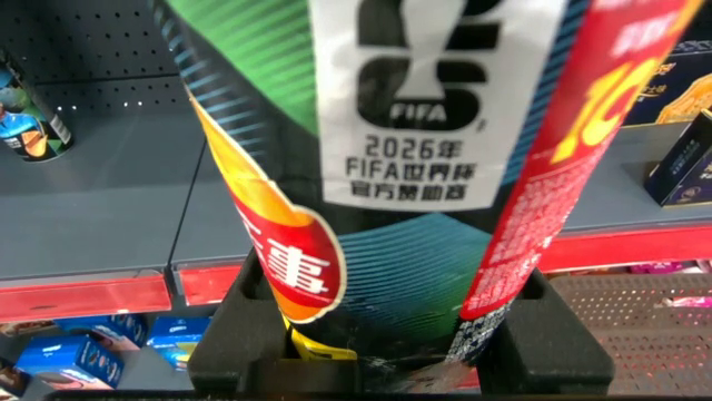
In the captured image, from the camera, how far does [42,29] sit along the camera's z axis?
17.09 inches

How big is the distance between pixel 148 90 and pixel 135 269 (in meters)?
0.273

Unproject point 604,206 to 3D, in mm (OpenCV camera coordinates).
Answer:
(280, 7, 402)

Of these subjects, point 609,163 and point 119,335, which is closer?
point 609,163

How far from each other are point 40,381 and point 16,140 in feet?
1.551

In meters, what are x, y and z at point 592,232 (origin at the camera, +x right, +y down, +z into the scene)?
(0.258, 0.034, 0.390)

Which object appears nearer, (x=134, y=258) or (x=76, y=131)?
(x=134, y=258)

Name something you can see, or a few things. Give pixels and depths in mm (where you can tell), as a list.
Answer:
- shelf (99, 223): 388 mm
- held can (389, 145)
- standing can (28, 113): 445 mm

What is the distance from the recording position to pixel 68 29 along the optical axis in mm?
435

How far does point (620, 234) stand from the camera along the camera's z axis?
393 millimetres

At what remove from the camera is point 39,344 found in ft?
1.950

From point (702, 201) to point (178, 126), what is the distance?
65.0 cm

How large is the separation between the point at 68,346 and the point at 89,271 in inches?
14.60

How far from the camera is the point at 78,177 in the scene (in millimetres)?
441

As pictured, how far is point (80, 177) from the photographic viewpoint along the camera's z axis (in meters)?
0.441

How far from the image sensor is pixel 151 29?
44.4cm

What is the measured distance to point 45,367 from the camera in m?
0.573
